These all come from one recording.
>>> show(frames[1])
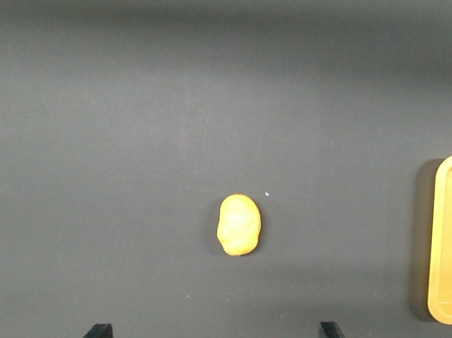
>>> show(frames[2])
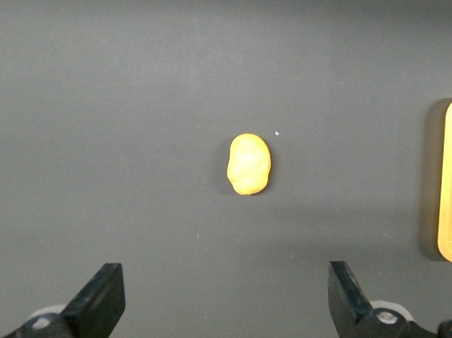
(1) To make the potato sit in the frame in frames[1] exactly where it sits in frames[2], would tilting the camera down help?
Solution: yes
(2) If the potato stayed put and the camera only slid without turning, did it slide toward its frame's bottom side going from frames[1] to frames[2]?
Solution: yes
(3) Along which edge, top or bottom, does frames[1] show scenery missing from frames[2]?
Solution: top
